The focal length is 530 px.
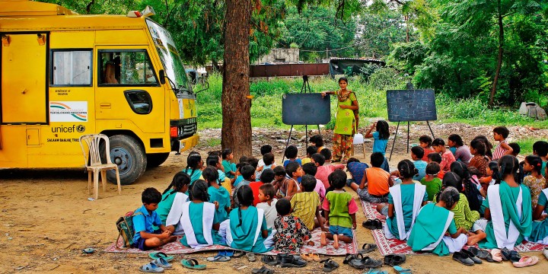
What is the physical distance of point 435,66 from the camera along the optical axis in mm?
19422

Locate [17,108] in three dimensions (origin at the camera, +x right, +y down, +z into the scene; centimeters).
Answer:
(-442, -49, 909)

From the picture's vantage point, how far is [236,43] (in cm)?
928

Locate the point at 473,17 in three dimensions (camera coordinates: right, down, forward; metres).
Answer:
(6.37, -3.80, 16.84)

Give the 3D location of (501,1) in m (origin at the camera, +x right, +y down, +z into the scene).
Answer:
(6.92, -4.14, 16.08)

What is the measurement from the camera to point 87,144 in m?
8.57

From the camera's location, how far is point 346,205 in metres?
5.83

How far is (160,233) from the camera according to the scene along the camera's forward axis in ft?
19.5

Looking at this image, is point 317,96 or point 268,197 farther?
point 317,96

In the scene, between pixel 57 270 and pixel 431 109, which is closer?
pixel 57 270

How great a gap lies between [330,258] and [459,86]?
52.8ft

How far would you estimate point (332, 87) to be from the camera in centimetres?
2230

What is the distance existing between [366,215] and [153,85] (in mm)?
4280

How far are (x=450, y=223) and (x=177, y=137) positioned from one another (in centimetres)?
522

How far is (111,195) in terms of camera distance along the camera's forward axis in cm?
849

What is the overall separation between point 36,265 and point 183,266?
4.94ft

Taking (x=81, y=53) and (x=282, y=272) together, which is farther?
(x=81, y=53)

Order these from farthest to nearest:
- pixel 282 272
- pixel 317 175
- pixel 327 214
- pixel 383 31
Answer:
pixel 383 31 > pixel 317 175 > pixel 327 214 > pixel 282 272

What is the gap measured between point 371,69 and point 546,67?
872cm

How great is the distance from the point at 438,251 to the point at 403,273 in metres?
0.74

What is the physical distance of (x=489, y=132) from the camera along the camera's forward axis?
14.3m

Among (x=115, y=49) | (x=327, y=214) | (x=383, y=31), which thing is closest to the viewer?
(x=327, y=214)

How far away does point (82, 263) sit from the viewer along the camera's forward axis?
5.37 meters
